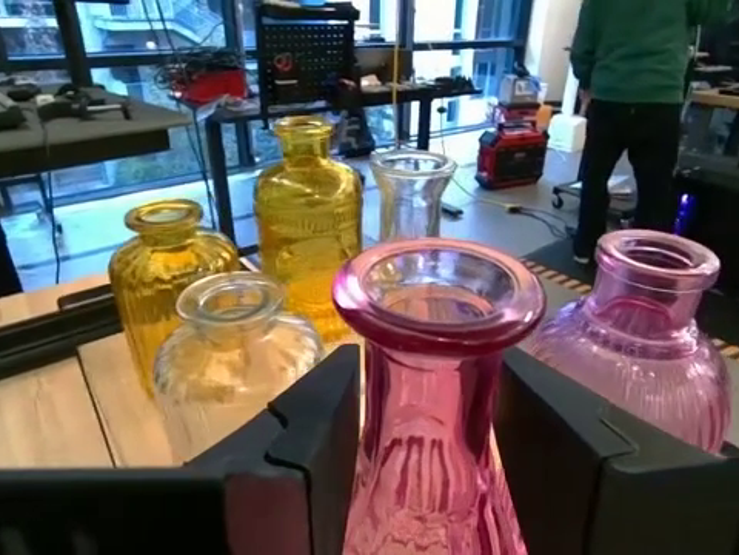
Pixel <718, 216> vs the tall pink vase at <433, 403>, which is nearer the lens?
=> the tall pink vase at <433, 403>
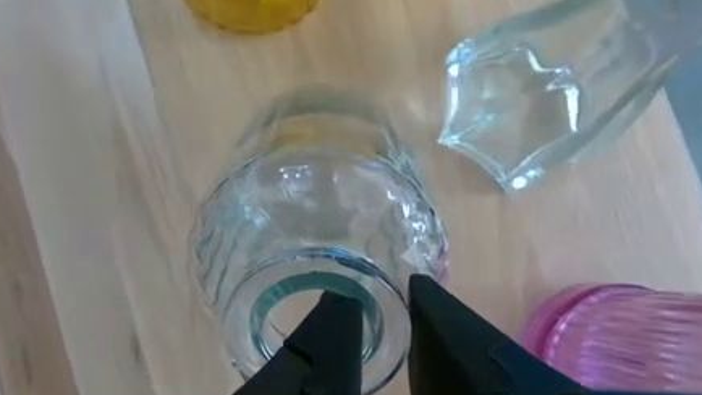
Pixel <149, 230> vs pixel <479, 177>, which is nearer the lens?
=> pixel <479, 177>
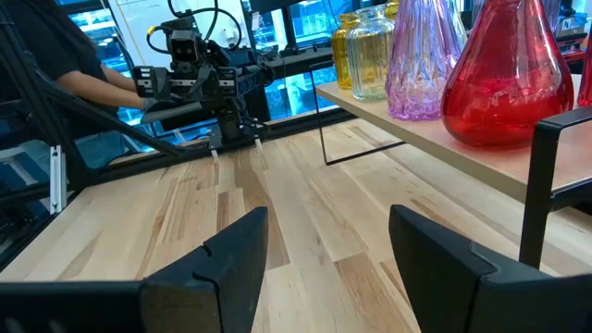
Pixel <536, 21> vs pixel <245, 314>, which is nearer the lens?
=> pixel <245, 314>
